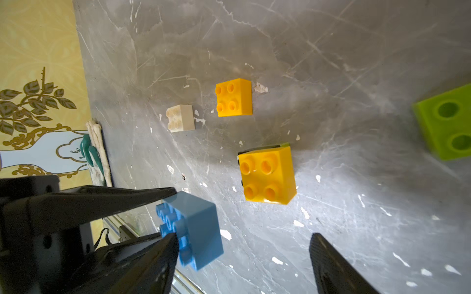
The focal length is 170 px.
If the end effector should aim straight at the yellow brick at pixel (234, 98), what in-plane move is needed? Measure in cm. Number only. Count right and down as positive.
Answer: (-0.8, -5.6)
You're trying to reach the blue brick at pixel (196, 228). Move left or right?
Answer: left
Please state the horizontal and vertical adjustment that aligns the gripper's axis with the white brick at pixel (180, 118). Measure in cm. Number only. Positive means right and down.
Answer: (-8.2, -2.2)
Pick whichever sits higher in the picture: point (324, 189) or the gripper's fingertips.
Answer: point (324, 189)
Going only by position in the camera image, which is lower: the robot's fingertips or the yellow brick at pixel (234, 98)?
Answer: the robot's fingertips
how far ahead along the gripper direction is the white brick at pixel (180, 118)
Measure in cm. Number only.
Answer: 14.9
